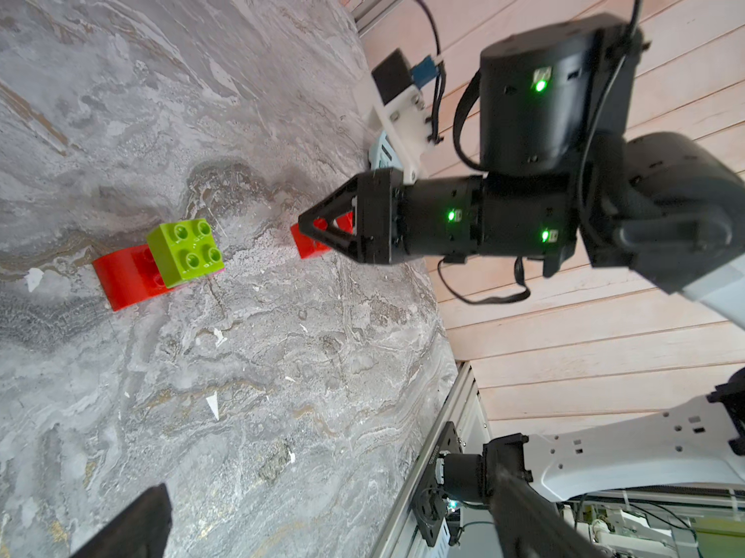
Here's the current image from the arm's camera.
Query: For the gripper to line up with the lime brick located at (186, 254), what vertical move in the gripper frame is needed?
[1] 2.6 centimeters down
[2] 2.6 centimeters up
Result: 2
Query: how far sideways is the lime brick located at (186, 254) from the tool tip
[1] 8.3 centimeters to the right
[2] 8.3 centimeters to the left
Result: 2
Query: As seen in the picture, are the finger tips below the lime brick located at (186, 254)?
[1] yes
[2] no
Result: 1
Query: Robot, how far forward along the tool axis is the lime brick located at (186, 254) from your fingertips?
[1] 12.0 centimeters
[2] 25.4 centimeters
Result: 1
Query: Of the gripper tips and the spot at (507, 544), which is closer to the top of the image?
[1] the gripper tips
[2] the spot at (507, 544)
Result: 1
